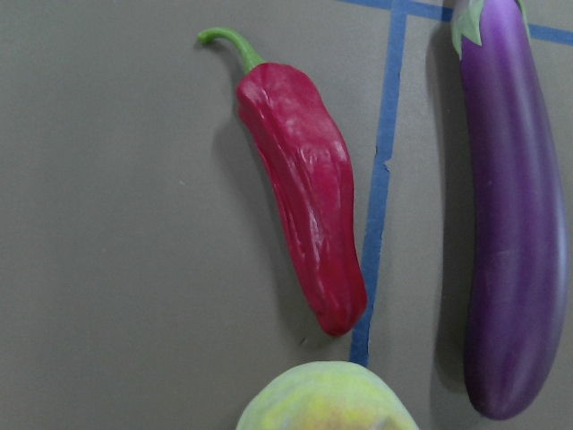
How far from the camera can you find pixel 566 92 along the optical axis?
0.252 metres

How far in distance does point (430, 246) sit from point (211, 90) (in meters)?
0.149

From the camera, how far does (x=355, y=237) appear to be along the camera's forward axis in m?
0.223

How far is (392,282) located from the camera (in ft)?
0.720

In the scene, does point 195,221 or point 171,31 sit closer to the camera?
point 195,221

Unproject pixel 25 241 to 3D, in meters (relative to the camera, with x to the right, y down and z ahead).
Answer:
(-0.133, 0.014, 0.209)

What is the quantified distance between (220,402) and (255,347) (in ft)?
0.101

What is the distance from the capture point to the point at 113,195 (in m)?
0.217

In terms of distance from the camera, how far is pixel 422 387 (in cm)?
21.0

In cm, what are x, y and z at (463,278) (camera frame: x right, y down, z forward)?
(9.5, 3.5, 22.3)

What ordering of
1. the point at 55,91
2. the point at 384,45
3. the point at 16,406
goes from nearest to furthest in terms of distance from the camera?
the point at 16,406 < the point at 55,91 < the point at 384,45

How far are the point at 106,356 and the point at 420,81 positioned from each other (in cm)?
22.8

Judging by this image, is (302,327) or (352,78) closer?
(302,327)

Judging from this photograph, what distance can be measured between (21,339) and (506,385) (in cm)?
22.8

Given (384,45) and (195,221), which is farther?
(384,45)

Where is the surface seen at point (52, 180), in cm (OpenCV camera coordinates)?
(-12.3, -1.7, 21.7)

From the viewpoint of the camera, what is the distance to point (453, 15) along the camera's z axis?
237 mm

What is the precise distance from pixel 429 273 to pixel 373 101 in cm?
10.2

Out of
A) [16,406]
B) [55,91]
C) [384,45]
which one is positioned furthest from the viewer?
[384,45]

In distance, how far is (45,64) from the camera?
0.229 m

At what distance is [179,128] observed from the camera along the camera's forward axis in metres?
0.228

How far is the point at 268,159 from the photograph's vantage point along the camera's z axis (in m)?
0.209

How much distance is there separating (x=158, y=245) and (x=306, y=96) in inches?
4.21
